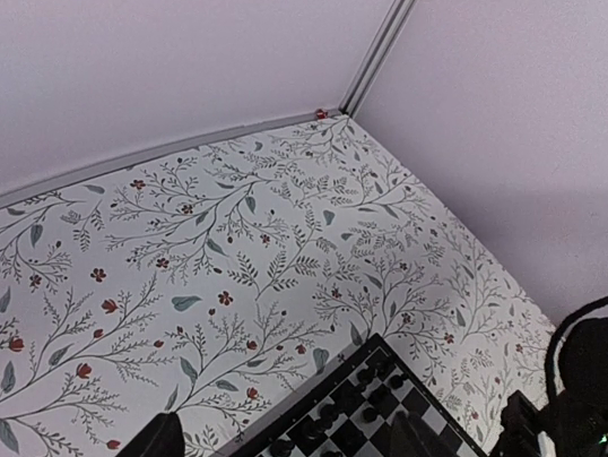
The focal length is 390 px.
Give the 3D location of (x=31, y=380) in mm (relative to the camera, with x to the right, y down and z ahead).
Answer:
(-246, 137, 269)

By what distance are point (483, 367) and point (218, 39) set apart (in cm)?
58.9

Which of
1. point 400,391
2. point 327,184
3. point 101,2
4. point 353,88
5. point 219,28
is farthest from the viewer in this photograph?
point 353,88

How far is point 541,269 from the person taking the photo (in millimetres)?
665

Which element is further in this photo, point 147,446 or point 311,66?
point 311,66

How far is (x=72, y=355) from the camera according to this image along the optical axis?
304mm

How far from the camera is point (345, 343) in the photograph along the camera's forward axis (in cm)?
43.4

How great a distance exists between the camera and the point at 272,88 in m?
0.641

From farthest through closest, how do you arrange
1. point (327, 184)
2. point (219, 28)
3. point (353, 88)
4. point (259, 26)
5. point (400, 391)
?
point (353, 88), point (327, 184), point (259, 26), point (219, 28), point (400, 391)

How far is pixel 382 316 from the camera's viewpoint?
0.481m

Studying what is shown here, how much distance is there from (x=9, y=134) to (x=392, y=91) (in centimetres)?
70.4

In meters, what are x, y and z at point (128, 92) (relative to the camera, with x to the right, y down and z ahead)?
(-0.223, -0.176, 0.437)

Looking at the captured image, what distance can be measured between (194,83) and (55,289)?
33.5cm

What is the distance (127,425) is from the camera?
285mm

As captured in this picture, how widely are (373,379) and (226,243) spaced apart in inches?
9.22

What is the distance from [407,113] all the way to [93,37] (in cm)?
61.9

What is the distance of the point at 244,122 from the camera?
658 millimetres

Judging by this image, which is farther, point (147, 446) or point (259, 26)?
point (259, 26)

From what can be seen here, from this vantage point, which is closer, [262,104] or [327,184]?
[327,184]

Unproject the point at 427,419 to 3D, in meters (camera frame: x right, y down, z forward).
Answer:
(0.142, 0.214, 0.386)

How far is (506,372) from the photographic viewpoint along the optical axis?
0.501m

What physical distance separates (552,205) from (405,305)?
37.3 centimetres

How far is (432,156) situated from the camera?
2.509 ft
